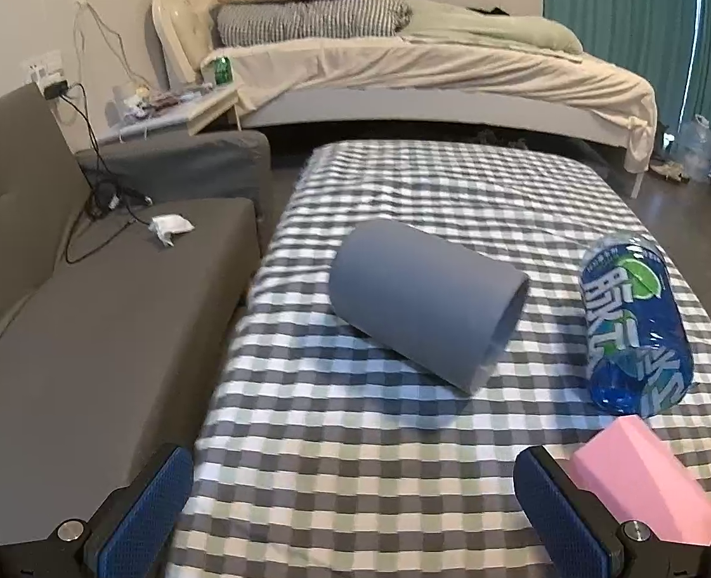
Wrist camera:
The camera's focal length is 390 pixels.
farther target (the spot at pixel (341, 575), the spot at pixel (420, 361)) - the spot at pixel (420, 361)
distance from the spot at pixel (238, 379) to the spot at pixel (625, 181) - 200.1 centimeters
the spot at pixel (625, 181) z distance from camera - 153.2 centimeters
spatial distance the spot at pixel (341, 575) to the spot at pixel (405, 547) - 3.2 centimeters
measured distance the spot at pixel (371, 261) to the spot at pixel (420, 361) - 5.9 centimeters
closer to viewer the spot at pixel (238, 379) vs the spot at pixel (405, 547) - the spot at pixel (405, 547)
